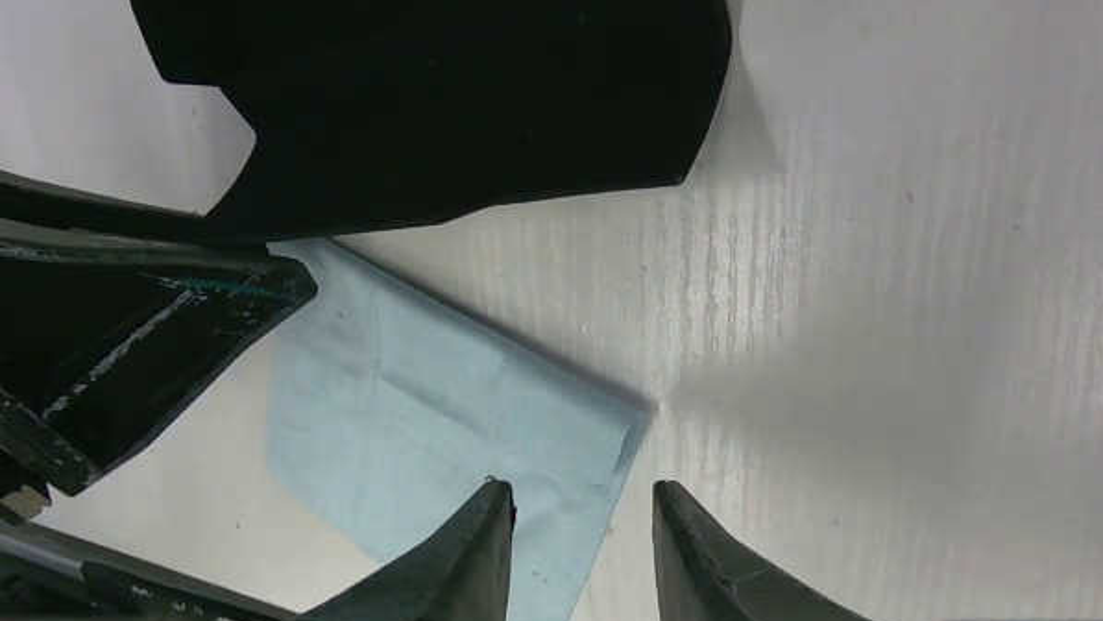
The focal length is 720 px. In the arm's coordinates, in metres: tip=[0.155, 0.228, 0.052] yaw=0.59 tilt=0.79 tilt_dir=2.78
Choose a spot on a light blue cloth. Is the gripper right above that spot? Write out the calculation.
Light blue cloth: at (403, 401)
Where the gripper would land: (668, 438)
Offset right in the picture: about -0.090 m
Offset up in the picture: about -0.002 m
Picture right, in the arm's axes = (cos(yaw), sin(yaw)) = (cos(0.59), sin(0.59)) = (0.831, 0.556)
Picture up, in the arm's axes = (-sin(yaw), cos(yaw)) = (-0.556, 0.831)
Move = offset right * picture right + offset up * picture up = -0.090 * (0.831, 0.556) + (-0.002) * (-0.556, 0.831) = (-0.074, -0.052) m
Goal = tip + move = (0.155, 0.228) + (-0.074, -0.052) = (0.081, 0.176) m
Length of the move = sqrt((-0.074)^2 + (-0.052)^2) = 0.090 m
Lined up (within 0.02 m)? 0.090 >= 0.02, so no
